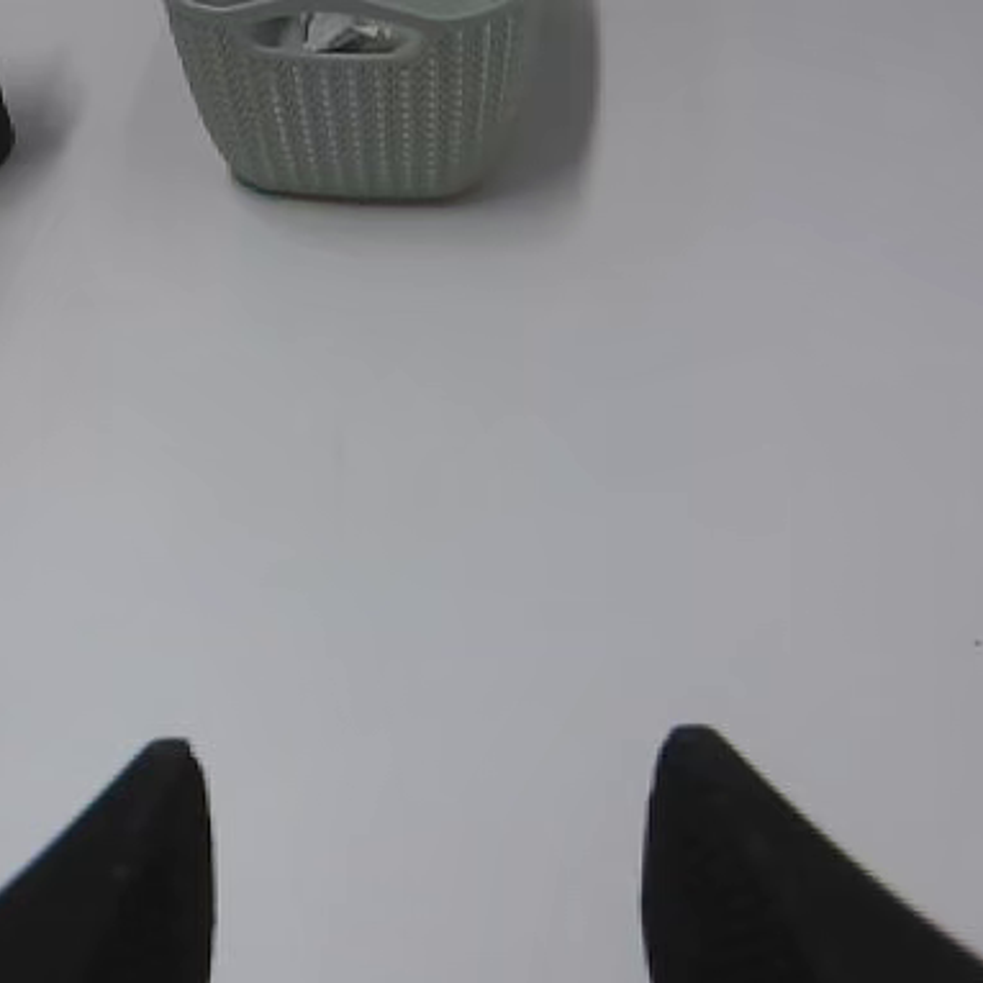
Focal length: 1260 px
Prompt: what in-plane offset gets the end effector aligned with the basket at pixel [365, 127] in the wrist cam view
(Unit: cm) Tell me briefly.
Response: 1.9 centimetres to the left and 2.6 centimetres up, roughly.

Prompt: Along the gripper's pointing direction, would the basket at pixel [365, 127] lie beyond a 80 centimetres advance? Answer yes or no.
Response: no

